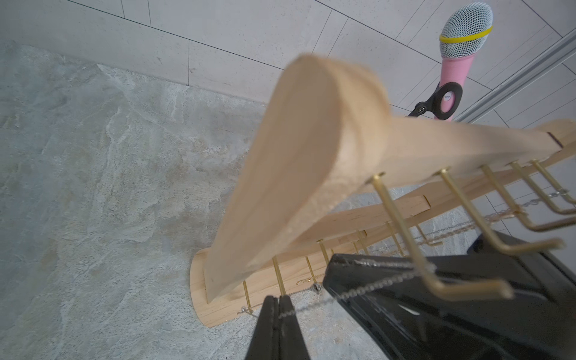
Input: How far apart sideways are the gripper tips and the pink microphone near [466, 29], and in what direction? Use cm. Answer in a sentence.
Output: Compared with the fingertips, the pink microphone near [466, 29] sits off to the side by 22.6 centimetres to the right.
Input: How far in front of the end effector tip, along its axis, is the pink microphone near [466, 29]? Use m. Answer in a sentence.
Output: The gripper's remaining advance to be level with the pink microphone near [466, 29] is 0.236 metres.
